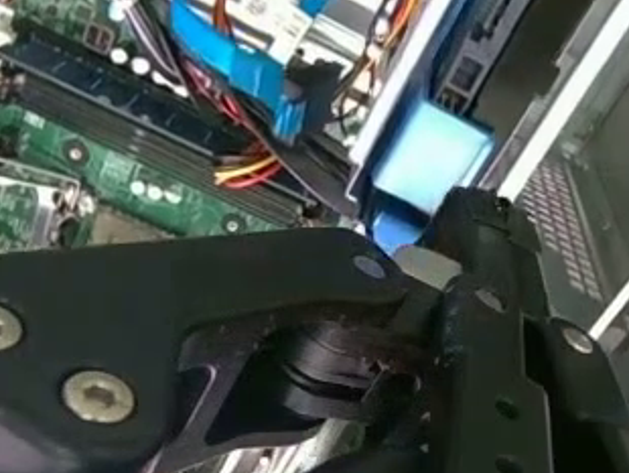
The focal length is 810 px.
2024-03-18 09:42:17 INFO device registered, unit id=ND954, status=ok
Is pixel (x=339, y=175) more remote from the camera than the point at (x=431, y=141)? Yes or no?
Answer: Yes.
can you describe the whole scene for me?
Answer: a black robot gripper reaches into what looks like an open computer case. there's a green circuit board on the left, with bundles of colourful wires and some bright blue parts near the top. a metal frame and a panel with small holes run along the right side.
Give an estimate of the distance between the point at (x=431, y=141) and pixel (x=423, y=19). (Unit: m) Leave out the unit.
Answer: 0.029
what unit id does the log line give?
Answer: ND954
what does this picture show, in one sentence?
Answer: a close-up of a black gripper working inside an open computer, near a blue part and some wiring.
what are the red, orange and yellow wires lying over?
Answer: a green circuit board
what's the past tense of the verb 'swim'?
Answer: swam
